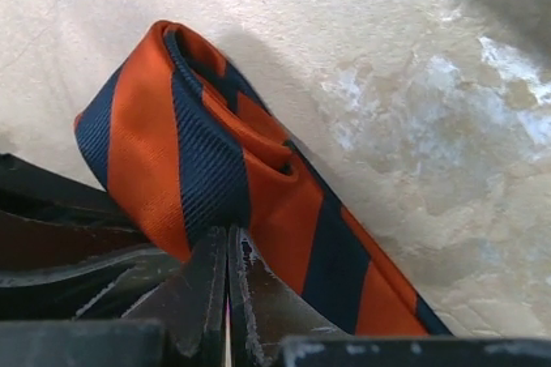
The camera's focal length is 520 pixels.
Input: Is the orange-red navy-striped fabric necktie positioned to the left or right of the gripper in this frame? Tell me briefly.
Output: Left, no doubt.
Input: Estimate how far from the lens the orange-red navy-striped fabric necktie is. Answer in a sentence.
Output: The camera is 14.0 cm from the orange-red navy-striped fabric necktie.
